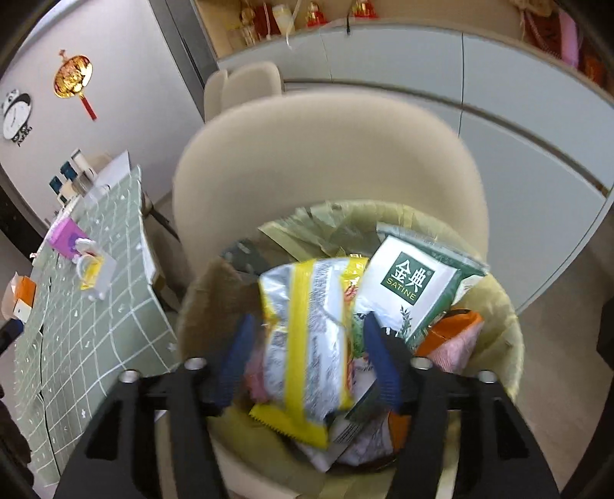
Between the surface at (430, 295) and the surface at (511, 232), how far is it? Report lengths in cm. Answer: around 60.4 centimetres
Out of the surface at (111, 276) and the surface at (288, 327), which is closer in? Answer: the surface at (288, 327)
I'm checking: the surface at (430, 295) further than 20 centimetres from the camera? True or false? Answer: false
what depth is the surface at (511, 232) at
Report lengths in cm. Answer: around 47.1 centimetres
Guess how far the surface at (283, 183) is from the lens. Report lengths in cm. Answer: around 23.2 centimetres
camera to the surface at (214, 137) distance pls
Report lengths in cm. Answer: around 22.5 centimetres
